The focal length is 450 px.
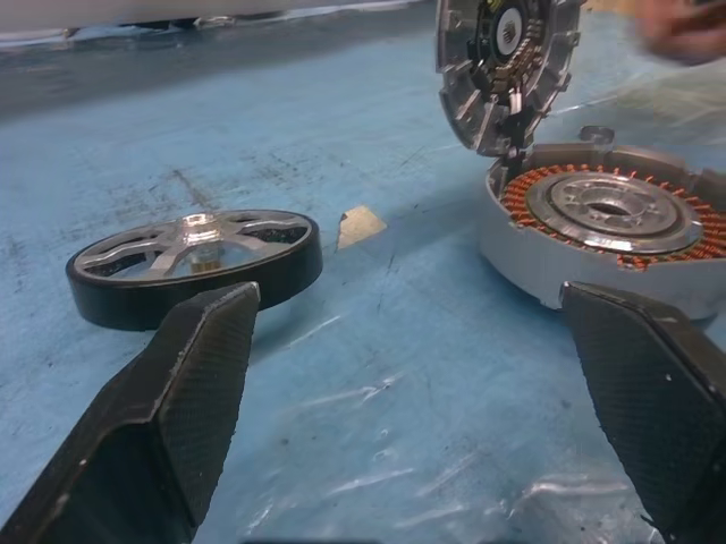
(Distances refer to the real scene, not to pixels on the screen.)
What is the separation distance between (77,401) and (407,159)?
20.2 centimetres

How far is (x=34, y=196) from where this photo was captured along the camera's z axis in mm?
238

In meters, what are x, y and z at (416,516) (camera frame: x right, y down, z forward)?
(0.013, 0.059, 0.107)

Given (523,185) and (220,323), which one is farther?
(523,185)

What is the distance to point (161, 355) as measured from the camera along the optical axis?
6.9 centimetres

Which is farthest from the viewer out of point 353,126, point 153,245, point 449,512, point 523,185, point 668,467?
point 353,126

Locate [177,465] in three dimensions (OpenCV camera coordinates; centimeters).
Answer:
(-2.7, 2.8, 6.4)

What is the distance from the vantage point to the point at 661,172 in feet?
0.609

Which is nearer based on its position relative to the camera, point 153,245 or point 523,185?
point 153,245

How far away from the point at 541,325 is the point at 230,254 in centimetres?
10.9

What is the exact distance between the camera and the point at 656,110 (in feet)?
1.046

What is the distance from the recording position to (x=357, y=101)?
0.347m

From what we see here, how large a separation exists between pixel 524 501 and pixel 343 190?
6.61 inches

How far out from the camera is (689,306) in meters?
0.133

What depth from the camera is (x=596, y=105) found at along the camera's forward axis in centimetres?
33.0

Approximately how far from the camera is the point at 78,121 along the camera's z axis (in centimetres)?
32.6

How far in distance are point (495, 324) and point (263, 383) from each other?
0.264 feet

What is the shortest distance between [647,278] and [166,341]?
0.128 m

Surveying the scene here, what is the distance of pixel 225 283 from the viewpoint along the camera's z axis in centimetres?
12.5

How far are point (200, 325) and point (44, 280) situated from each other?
5.83 inches

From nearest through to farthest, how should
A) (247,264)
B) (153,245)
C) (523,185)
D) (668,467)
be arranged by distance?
(668,467), (247,264), (153,245), (523,185)

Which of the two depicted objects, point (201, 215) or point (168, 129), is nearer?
point (201, 215)

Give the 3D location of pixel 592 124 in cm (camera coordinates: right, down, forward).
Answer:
(15.5, -10.1, 30.2)
